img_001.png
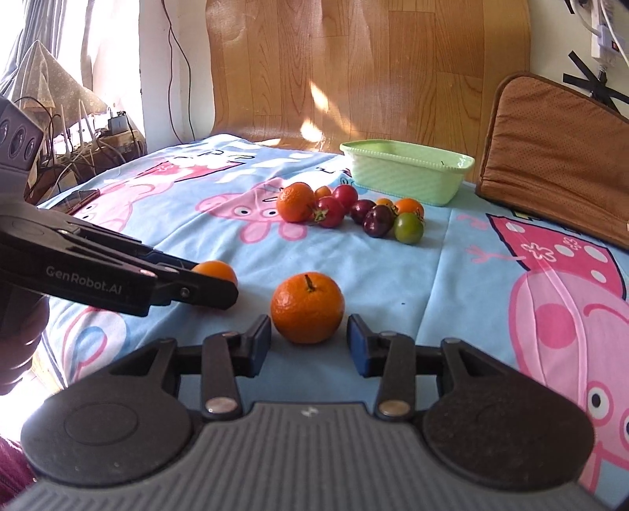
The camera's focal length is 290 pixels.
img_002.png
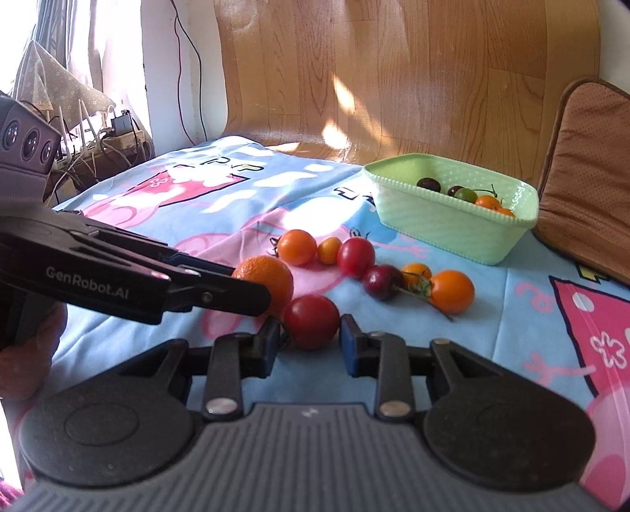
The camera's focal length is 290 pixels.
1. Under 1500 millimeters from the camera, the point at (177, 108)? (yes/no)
yes
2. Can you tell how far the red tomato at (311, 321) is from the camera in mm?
139 millimeters
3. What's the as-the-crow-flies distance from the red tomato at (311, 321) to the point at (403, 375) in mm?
72 millimeters
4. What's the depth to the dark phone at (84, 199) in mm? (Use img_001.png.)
383 millimeters
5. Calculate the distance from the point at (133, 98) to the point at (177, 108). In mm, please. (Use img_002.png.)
147 millimeters
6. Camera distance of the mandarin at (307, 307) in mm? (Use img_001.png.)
136 millimeters
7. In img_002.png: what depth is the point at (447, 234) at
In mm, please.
232 millimeters
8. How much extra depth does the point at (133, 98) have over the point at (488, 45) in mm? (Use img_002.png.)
378 millimeters
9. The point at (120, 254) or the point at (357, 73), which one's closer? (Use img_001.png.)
the point at (120, 254)
